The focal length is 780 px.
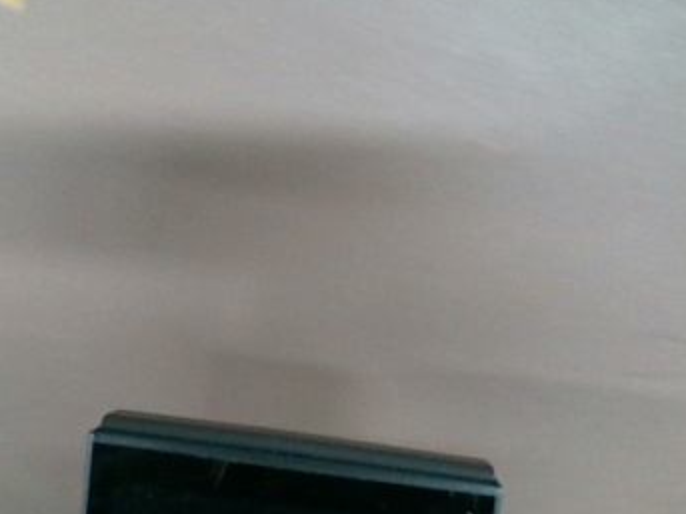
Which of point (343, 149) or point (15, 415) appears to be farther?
point (15, 415)

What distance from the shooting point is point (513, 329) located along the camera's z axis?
0.665 ft

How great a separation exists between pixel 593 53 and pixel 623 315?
0.213 ft

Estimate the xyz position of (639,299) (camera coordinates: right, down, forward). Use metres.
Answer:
(0.075, 0.011, 0.199)

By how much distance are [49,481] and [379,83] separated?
5.82 inches

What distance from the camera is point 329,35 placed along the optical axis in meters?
0.194

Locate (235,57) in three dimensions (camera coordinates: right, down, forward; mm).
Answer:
(-27, -49, 197)

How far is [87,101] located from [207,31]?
0.119 ft

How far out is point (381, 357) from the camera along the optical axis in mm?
207

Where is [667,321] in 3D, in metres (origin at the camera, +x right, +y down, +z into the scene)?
(0.083, 0.017, 0.199)

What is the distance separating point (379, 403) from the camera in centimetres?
20.9

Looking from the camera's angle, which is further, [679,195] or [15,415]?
[15,415]

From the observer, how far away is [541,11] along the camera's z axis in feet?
0.621

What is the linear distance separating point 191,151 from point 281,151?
0.023 metres

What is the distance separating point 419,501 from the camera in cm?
12.8

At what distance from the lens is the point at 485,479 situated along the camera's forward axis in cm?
13.0

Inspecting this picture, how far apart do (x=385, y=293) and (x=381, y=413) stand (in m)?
0.034

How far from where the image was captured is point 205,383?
0.698 ft

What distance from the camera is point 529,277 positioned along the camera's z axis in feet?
0.657

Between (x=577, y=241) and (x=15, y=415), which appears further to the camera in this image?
(x=15, y=415)

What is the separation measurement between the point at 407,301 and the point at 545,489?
66 mm
